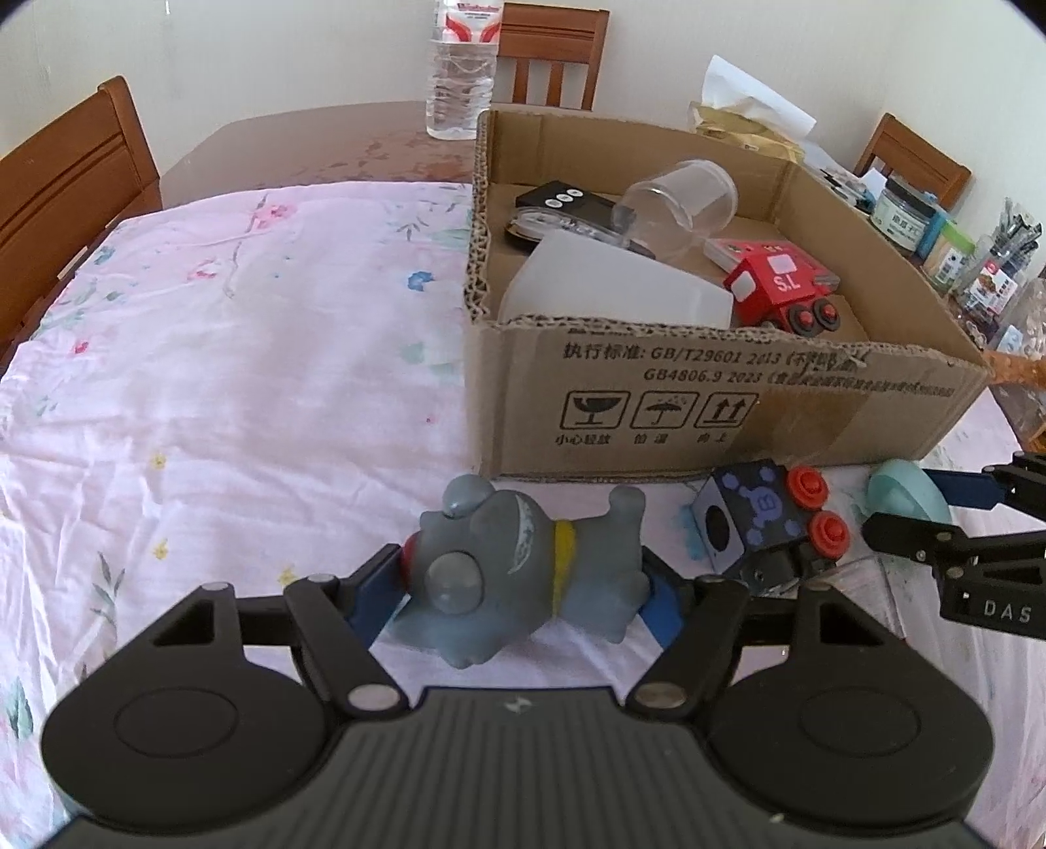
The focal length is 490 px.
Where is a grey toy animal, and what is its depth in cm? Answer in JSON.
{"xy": [488, 567], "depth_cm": 11.9}
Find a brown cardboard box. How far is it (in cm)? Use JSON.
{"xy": [582, 399], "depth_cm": 14.6}
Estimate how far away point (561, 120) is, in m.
0.280
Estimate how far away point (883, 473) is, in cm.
18.1
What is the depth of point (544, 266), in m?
0.177
